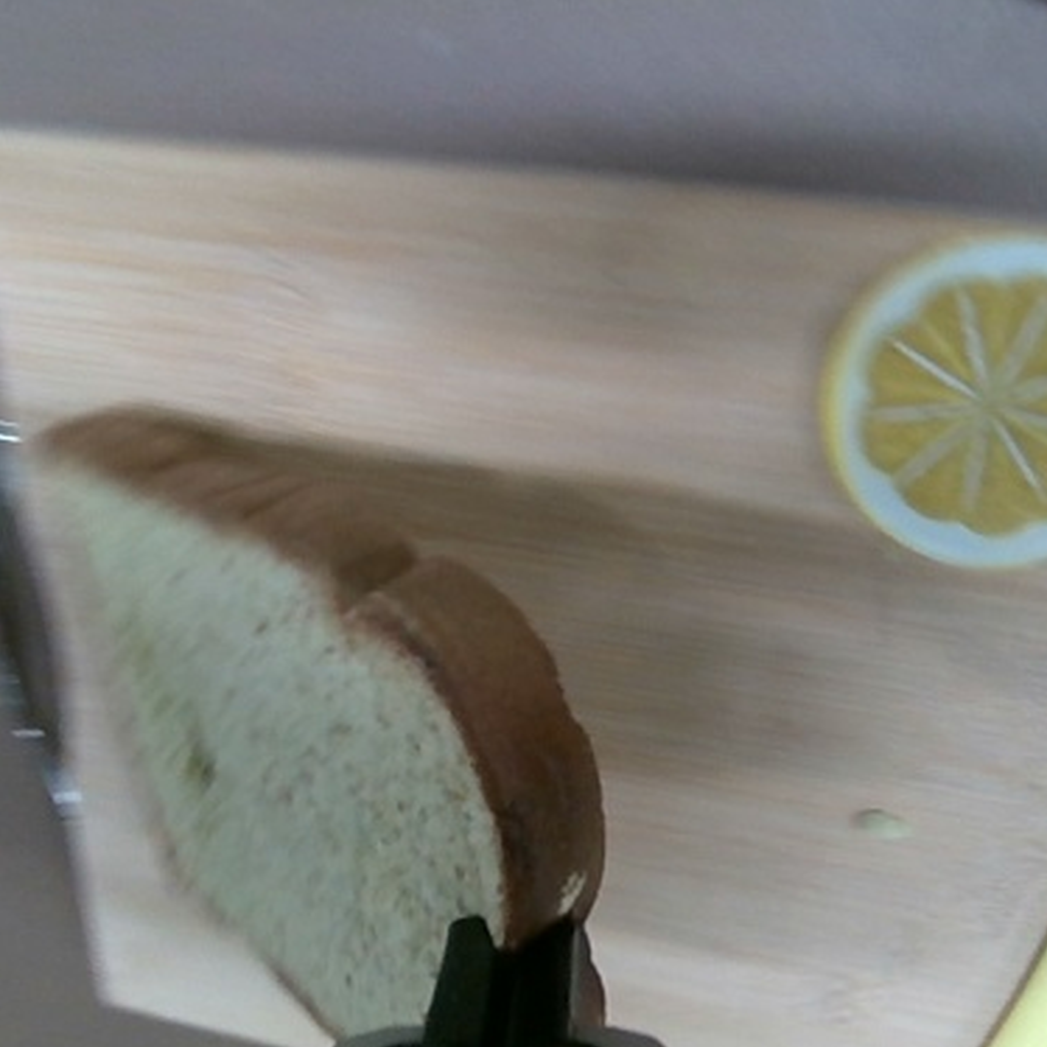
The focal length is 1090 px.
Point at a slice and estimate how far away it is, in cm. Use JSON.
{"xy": [1000, 387], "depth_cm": 18.5}
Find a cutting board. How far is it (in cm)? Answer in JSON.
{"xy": [558, 365], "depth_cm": 20.4}
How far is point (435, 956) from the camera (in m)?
0.165
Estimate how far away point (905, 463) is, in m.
0.194
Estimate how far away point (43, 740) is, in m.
0.286
